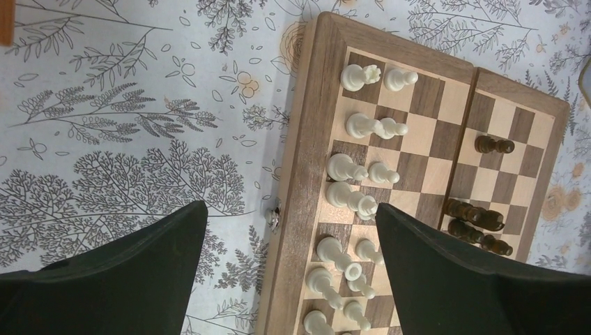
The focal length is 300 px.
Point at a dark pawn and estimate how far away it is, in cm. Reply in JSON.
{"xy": [487, 146], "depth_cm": 25.6}
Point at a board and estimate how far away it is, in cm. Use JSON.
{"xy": [431, 105], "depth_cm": 23.8}
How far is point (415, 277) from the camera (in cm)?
10.1
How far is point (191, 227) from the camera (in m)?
0.126
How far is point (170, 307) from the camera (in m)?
0.106
